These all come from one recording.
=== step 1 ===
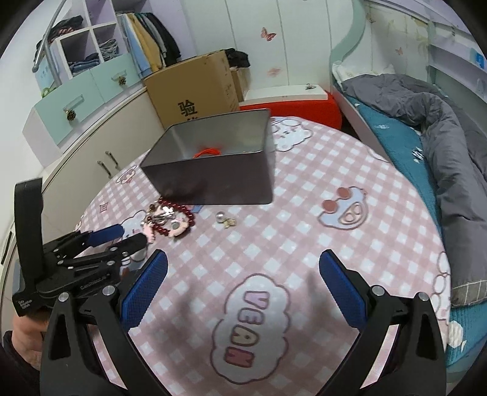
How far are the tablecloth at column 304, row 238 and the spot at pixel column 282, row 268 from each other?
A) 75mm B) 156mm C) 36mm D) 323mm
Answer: C)
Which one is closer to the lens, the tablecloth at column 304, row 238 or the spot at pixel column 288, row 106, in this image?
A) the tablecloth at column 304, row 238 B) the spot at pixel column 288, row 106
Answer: A)
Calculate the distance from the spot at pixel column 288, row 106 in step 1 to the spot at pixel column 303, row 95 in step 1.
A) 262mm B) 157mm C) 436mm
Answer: B)
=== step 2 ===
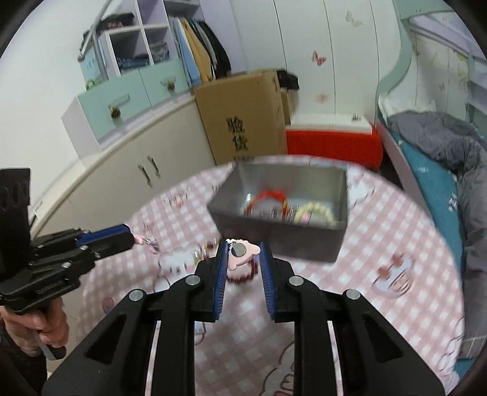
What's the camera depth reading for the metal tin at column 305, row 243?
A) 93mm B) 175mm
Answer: B)
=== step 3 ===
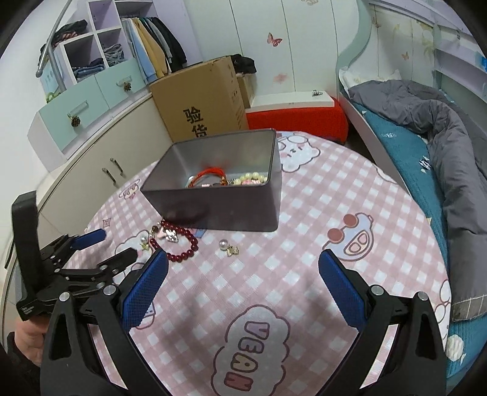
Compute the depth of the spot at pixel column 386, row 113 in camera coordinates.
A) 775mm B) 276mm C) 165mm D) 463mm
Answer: A)
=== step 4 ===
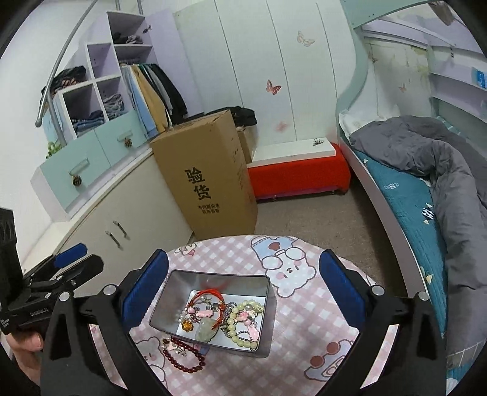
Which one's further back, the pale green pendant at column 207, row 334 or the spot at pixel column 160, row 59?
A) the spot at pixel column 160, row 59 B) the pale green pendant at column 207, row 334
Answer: A)
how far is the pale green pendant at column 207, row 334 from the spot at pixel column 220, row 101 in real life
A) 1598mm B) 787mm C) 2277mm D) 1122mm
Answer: A)
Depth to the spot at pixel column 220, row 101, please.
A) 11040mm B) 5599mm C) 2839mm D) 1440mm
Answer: D)
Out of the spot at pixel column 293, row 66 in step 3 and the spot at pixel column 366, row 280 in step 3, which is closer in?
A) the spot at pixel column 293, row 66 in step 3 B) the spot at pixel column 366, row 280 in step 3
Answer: B)
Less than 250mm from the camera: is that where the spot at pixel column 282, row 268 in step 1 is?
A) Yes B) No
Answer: A)
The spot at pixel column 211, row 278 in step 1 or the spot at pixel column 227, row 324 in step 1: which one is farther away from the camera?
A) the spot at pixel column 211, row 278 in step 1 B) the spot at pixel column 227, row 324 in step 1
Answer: A)
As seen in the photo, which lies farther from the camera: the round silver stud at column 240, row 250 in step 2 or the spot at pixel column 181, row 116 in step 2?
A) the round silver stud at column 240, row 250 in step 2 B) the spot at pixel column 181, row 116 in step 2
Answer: B)
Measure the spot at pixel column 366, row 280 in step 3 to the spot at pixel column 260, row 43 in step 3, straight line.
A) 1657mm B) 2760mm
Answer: A)
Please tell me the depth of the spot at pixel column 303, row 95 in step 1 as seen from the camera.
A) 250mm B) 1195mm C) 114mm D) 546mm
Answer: B)
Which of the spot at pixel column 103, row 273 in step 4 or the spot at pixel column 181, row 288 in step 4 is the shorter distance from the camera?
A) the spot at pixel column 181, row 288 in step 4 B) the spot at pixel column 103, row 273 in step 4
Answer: A)
